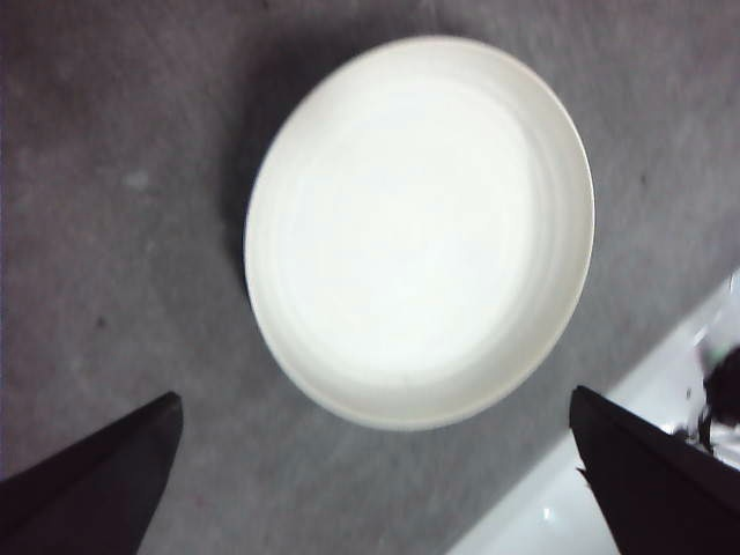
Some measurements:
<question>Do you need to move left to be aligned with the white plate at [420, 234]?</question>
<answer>no</answer>
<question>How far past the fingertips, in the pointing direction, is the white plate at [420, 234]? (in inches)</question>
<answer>roughly 7in</answer>
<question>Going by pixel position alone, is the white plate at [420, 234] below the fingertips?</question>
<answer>no</answer>
